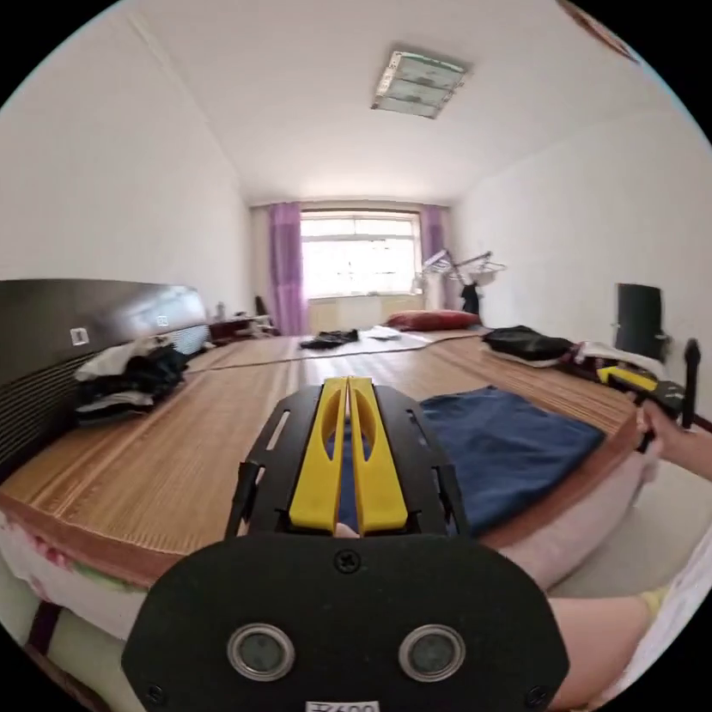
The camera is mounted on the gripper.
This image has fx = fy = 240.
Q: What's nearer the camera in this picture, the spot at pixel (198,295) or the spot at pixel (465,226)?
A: The spot at pixel (198,295) is the nearer one.
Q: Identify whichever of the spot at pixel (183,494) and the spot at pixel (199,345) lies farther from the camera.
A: Looks like the spot at pixel (199,345).
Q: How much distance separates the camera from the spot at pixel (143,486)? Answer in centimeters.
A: It's about 43 cm away.
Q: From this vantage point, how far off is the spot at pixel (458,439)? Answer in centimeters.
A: Somewhere near 66 cm.
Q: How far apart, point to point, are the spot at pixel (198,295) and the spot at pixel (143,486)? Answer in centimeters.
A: The distance is about 275 cm.
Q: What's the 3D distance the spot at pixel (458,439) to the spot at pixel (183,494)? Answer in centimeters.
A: About 77 cm.
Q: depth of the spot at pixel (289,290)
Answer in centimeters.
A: Somewhere near 458 cm.
